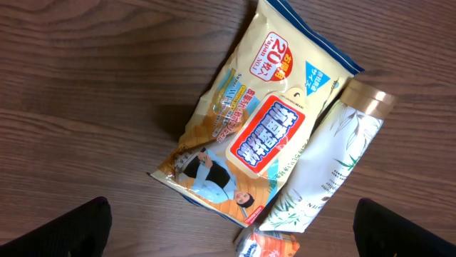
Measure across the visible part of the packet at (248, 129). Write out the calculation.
True size ≈ 19.8 cm
Edge pixels: (199, 205), (313, 31)
Size in pixels = sqrt((313 - 199)^2 + (205 - 31)^2) = 208 px
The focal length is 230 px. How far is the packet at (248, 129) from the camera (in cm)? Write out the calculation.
Depth = focal length * true size / size in pixels = 230 * 19.8 / 208 = 21.9 cm
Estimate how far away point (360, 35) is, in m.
0.241
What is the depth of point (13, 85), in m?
0.226
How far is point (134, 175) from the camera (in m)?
0.274
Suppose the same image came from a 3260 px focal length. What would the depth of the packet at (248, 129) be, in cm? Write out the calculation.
Depth = focal length * true size / size in pixels = 3260 * 19.8 / 208 = 310.3 cm
